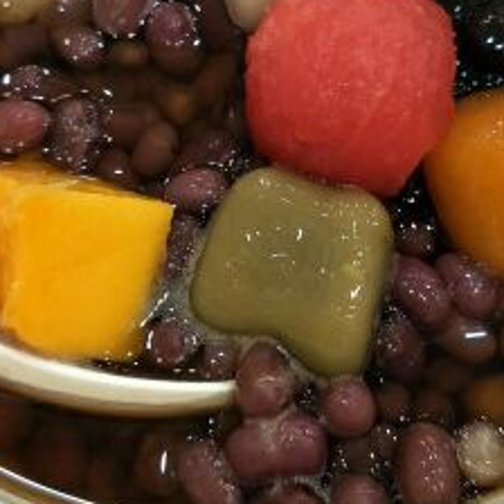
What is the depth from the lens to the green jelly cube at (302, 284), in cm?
13.6
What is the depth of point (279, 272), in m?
0.127
